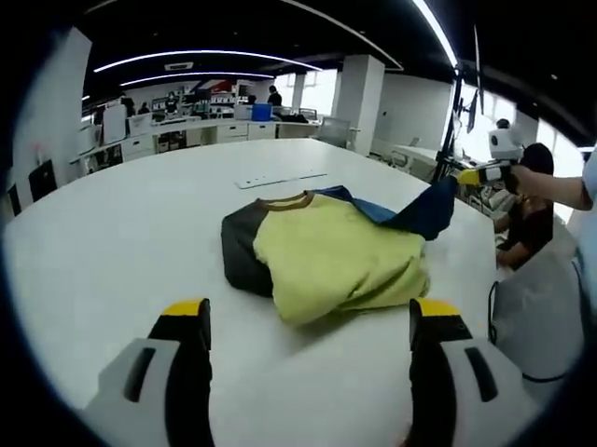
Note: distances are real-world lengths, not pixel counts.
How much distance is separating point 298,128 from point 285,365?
2.974 m

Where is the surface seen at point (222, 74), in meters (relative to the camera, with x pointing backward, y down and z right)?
(-4.660, -4.664, -2.751)

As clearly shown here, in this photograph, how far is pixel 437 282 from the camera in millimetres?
252

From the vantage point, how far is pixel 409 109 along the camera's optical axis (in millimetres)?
3821

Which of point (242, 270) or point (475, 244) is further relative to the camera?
point (475, 244)

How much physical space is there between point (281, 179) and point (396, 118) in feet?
16.140

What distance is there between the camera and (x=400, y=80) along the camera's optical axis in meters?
3.662

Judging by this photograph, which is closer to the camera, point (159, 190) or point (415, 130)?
point (159, 190)

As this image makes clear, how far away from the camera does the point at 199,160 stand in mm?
633

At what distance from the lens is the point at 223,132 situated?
6.491 feet

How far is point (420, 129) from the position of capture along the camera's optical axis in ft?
12.466

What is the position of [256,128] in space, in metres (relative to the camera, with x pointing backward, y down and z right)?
(-2.222, -1.123, -0.641)

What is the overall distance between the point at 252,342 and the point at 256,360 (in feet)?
0.069

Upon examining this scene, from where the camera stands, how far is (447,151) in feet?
2.692

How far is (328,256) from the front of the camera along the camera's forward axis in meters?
0.268

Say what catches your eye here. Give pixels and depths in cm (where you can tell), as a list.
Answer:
- garment (336,256): 26.7 cm
- thin flat white strip (280,179): 53.2 cm
- big white round table (112,233)

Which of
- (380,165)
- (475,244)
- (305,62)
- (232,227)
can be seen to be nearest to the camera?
(232,227)

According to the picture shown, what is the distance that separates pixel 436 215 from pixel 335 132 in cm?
279.9
